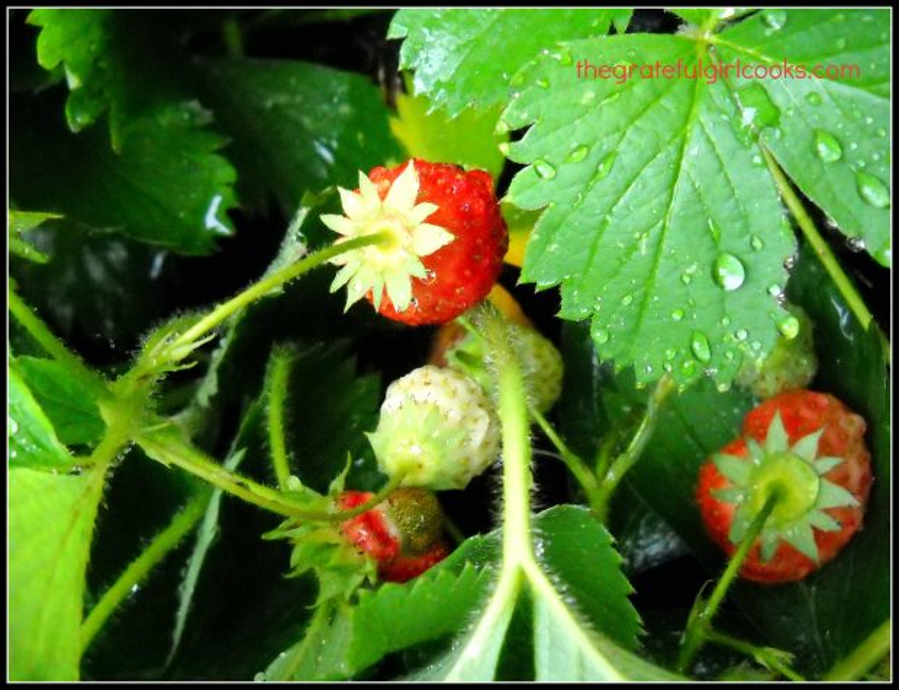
- the red strawberry located at <801, 477> to the glossy leaf located at <648, 212> straight line (m): 0.040
- d(the green stem located at <247, 484>, the unripe white strawberry located at <435, 429>) (m): 0.024
- measured depth of the glossy leaf located at <648, 212> (m): 0.193
- the green stem located at <247, 484> camera depth (m): 0.191
- nearest to cam (point <96, 167>|the unripe white strawberry located at <435, 429>): unripe white strawberry located at <435, 429>
- the red strawberry located at <801, 477> z-depth (m): 0.203
